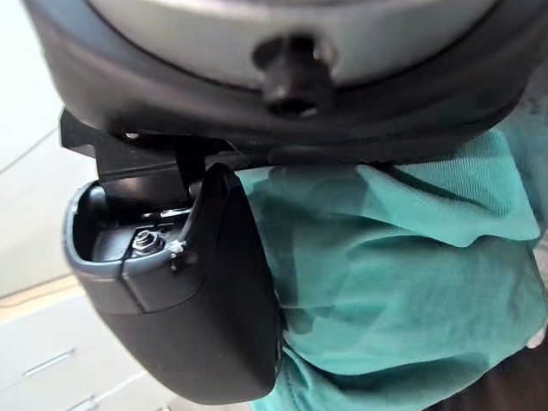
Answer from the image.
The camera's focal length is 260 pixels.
Please determine whether the surface at 379,148 is closer to the camera than the green cloth seen at 405,266.
yep
From the camera, how far is the surface at 189,250 in m?
0.055 meters
distance camera the surface at 425,211
Measure in m.
0.085 meters
How far is the surface at 341,264 from me, looking through this camera in m?
0.096 meters
Along the viewing direction, how far away is the surface at 431,151 in m?
0.073 meters
